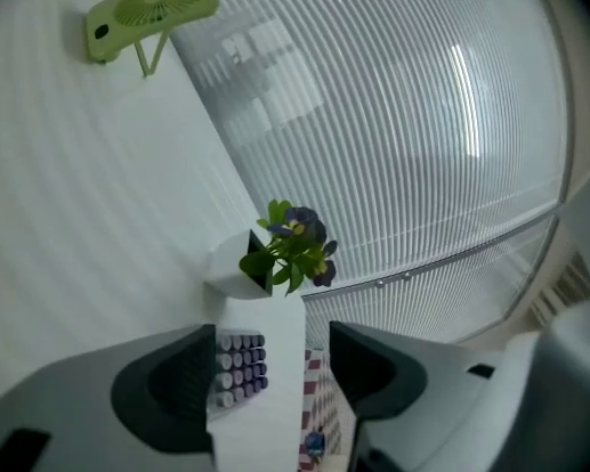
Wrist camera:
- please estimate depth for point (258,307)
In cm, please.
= 30.9
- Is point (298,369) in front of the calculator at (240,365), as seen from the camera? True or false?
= False.
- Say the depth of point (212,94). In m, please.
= 0.315
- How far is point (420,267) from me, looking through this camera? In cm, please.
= 56.5
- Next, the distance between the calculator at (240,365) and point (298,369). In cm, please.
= 31.4
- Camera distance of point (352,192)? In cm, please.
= 44.5
